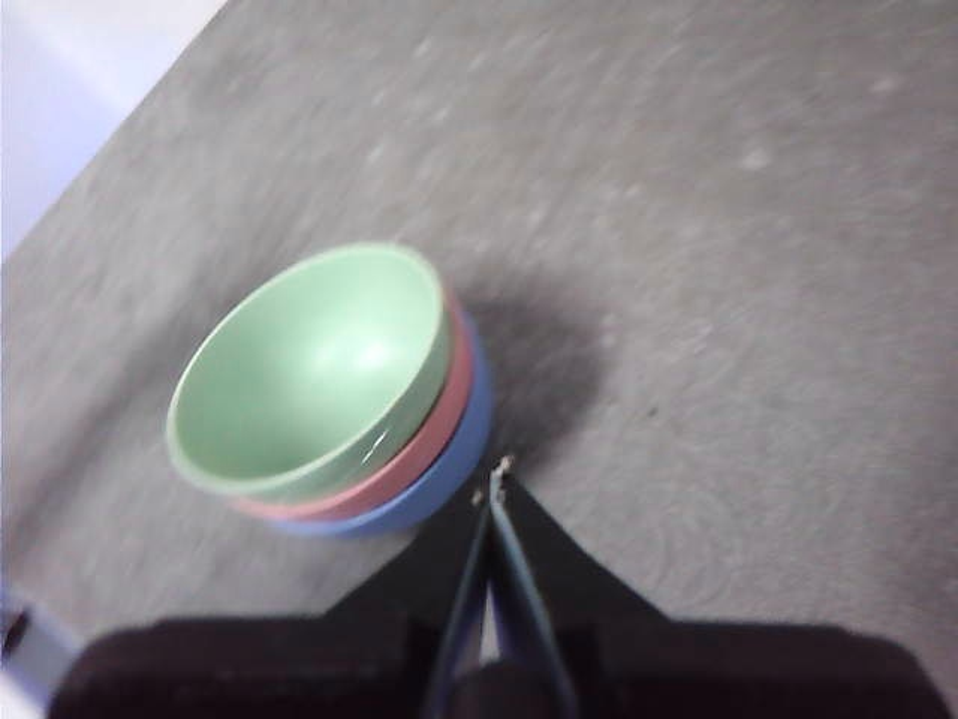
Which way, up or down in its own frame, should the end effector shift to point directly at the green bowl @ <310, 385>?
Move the gripper down.
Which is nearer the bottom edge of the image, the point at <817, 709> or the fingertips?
The point at <817, 709> is closer to the bottom edge than the fingertips.
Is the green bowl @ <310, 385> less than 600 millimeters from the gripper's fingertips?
yes
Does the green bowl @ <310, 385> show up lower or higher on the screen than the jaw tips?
In the picture, the green bowl @ <310, 385> appears higher than the jaw tips.
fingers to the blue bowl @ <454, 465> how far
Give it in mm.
190 millimeters in a straight line.
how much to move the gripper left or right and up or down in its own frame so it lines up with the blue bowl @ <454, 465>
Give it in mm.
Go 17 millimeters left and 92 millimeters down.
